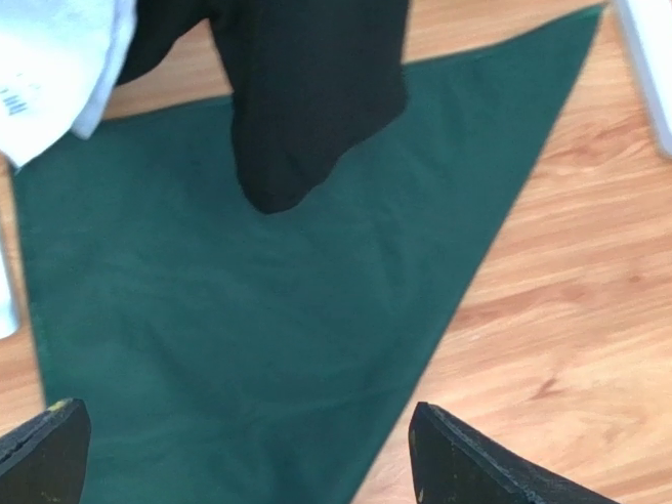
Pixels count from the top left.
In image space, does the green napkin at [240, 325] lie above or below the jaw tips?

above

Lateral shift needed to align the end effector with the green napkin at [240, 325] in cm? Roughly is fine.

1 to the left

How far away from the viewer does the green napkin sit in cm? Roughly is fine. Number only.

45

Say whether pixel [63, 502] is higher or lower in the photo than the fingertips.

lower

